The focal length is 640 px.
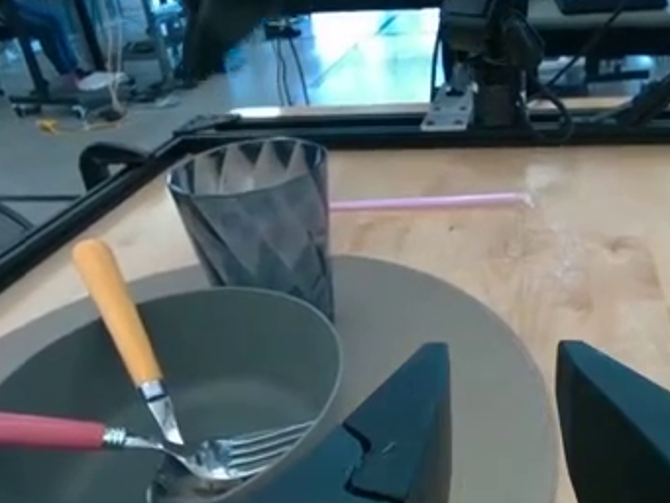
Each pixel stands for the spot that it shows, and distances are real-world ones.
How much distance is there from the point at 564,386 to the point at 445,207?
19.86 inches

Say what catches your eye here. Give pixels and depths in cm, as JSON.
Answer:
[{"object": "grey bowl", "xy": [268, 364], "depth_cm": 37.5}]

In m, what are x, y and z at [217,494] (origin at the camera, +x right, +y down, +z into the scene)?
(-0.053, 0.112, 0.304)

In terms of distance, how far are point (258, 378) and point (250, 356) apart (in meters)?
0.014

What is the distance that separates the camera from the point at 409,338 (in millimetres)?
415

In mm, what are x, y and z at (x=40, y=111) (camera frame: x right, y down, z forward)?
(-1895, -920, 4524)

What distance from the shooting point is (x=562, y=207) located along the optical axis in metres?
0.555

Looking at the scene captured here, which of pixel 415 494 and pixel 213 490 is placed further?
pixel 213 490

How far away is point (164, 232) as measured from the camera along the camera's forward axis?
0.619 m

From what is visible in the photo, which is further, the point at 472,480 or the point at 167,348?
the point at 167,348

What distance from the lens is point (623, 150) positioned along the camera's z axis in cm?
65.9

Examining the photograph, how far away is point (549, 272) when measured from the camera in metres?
0.463

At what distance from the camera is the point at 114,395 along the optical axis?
361 mm

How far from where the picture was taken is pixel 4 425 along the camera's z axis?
29.2 cm

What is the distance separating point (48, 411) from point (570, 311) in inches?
12.24

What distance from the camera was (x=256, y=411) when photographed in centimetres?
36.9

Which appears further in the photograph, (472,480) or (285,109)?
(285,109)

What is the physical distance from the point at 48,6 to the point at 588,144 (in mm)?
4308
